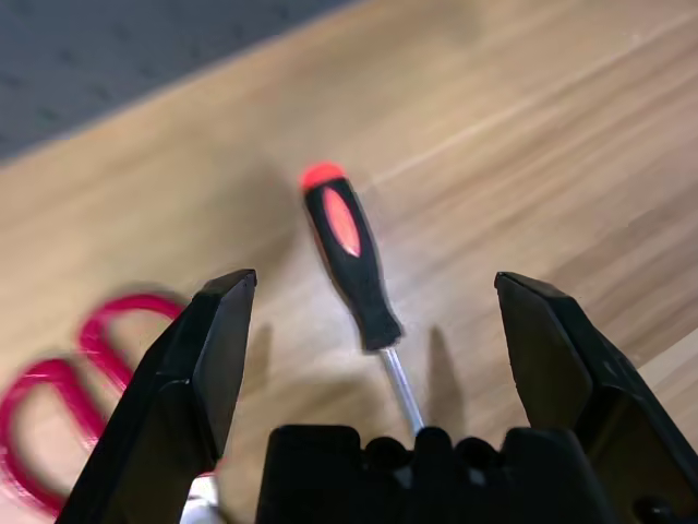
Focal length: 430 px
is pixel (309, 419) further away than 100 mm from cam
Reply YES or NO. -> YES
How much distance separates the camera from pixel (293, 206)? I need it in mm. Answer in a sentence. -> The camera is separated from pixel (293, 206) by 207 mm.
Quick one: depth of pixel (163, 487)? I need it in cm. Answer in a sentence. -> Relative to the camera, pixel (163, 487) sits at a depth of 7.4 cm.
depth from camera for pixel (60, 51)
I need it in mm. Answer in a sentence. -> The camera is separated from pixel (60, 51) by 167 mm.
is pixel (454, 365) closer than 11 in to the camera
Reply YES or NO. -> YES
